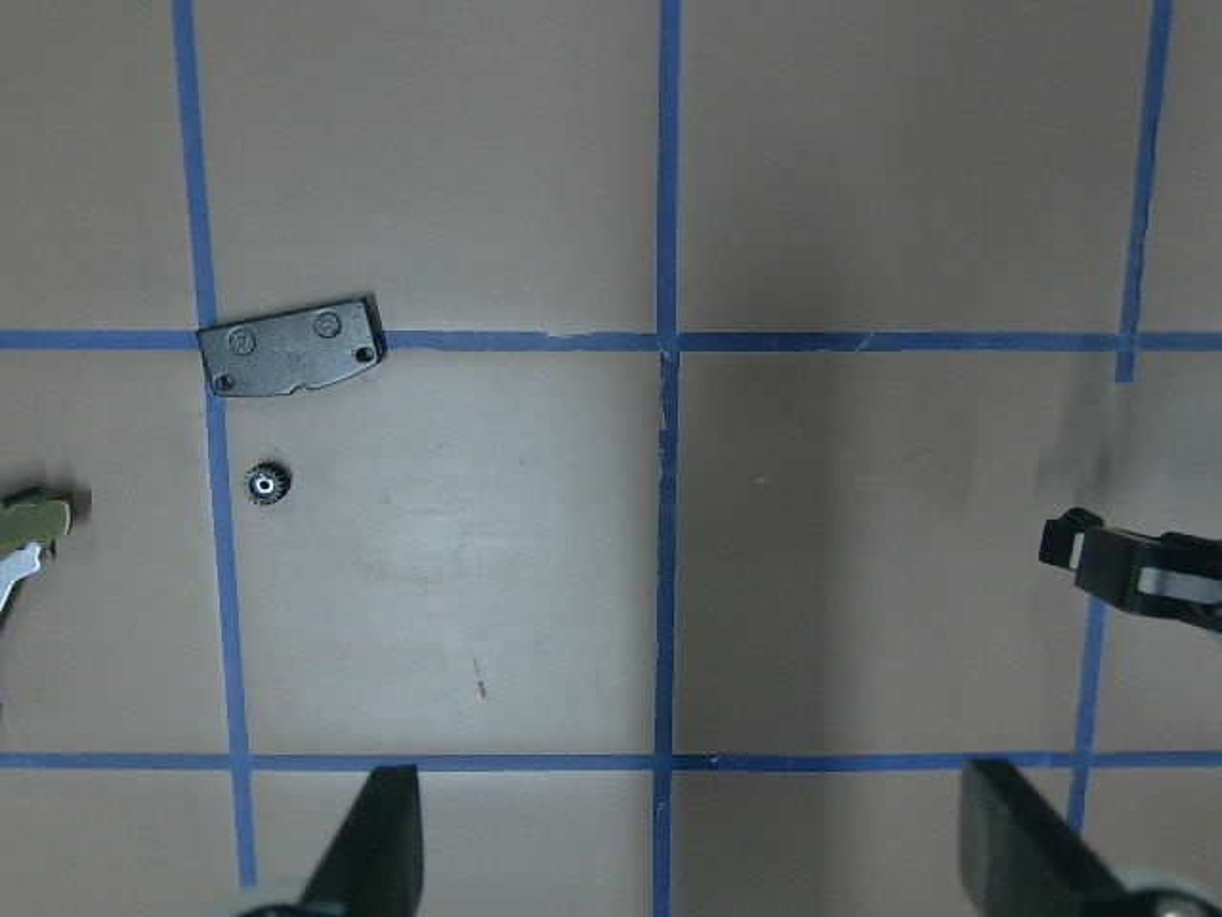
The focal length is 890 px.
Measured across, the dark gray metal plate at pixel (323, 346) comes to 3.8 centimetres.
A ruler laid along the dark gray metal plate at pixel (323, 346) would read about 9.1 centimetres.
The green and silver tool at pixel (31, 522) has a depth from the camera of 45.3 centimetres.
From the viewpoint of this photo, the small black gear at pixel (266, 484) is 47.2 centimetres away.
